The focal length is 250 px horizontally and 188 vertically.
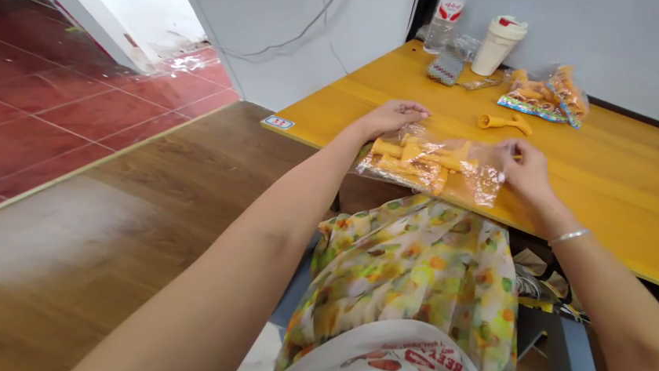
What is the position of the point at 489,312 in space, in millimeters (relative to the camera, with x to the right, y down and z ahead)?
(263, 287, 372)

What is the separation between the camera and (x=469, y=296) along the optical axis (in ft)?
1.198

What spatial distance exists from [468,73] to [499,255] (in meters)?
0.596

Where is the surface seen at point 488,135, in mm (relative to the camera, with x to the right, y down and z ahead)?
(306, -132, 419)

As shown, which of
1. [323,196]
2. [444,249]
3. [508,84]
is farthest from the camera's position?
[508,84]

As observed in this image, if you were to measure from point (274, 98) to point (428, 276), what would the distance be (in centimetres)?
140.4

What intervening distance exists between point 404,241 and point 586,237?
0.314 m

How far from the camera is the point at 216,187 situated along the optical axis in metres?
1.212

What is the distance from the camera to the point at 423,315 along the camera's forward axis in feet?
1.105

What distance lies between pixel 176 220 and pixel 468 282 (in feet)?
3.546

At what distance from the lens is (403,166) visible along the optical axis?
340 millimetres

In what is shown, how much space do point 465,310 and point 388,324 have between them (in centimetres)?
12.4

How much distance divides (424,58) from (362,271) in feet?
2.225

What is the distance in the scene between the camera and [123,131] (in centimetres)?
160.7

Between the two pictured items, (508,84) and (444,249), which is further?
(508,84)

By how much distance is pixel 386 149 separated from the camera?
35.7 cm

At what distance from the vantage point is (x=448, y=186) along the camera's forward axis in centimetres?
35.2

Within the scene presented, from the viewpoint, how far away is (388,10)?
25.96 inches

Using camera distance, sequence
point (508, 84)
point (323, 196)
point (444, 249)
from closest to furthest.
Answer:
point (323, 196)
point (444, 249)
point (508, 84)

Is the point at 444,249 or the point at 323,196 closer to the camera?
the point at 323,196

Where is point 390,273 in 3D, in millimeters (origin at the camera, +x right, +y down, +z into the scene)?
(105, 206, 436)

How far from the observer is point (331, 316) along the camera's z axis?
0.386m
